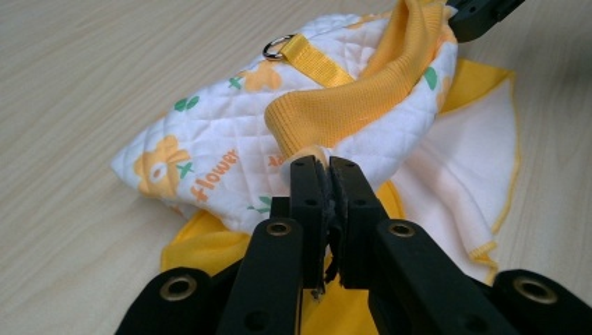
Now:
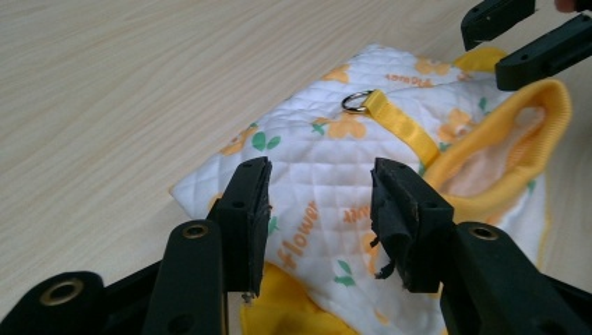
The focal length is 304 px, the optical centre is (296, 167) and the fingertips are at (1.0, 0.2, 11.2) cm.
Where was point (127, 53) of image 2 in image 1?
[82, 57]
